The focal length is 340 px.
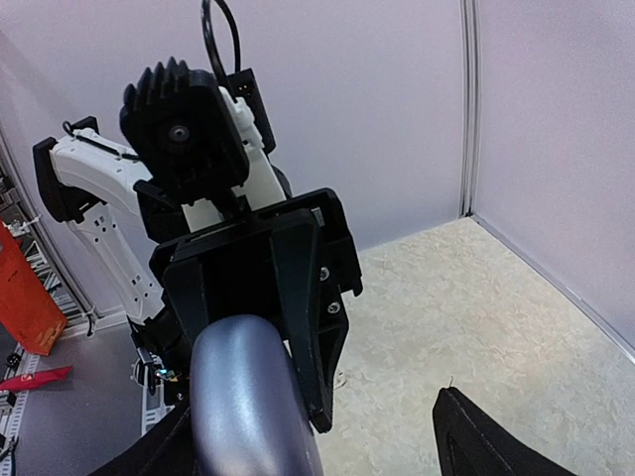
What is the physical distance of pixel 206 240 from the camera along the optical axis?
0.15m

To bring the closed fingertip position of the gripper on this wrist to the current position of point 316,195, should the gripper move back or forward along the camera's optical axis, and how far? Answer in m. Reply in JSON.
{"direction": "forward", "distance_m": 0.068}

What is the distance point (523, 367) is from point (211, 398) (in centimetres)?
55.6

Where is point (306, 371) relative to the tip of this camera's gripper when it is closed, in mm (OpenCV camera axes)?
(-5, -11, 7)

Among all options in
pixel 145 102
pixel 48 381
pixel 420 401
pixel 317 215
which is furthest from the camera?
pixel 48 381

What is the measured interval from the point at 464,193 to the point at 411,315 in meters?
0.43

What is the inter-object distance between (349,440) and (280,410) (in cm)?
43.3

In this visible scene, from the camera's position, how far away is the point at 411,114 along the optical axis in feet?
2.31

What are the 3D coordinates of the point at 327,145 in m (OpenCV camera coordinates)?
(0.018, -0.188, 0.683)

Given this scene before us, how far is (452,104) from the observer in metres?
0.72

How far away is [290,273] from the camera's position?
0.405 feet

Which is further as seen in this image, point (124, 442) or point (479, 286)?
point (479, 286)

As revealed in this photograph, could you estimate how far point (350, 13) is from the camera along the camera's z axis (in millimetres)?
552

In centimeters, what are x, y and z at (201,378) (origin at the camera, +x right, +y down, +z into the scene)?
(-3.0, 3.7, 7.9)

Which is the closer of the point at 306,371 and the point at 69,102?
the point at 306,371

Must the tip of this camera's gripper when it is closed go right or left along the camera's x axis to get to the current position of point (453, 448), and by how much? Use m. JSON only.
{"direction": "right", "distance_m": 0.037}

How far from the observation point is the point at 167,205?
0.24 meters

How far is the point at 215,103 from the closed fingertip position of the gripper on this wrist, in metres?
0.10

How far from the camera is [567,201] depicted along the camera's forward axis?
1.771ft

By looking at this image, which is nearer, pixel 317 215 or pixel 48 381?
pixel 317 215

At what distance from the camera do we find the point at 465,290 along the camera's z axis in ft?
2.07

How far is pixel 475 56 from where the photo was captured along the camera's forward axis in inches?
25.33

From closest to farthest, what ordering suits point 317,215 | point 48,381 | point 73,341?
1. point 317,215
2. point 48,381
3. point 73,341

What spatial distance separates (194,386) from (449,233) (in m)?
0.80

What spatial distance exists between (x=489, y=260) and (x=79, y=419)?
2.985 feet

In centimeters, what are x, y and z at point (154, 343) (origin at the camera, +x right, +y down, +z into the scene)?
(-26.1, 16.9, 47.5)
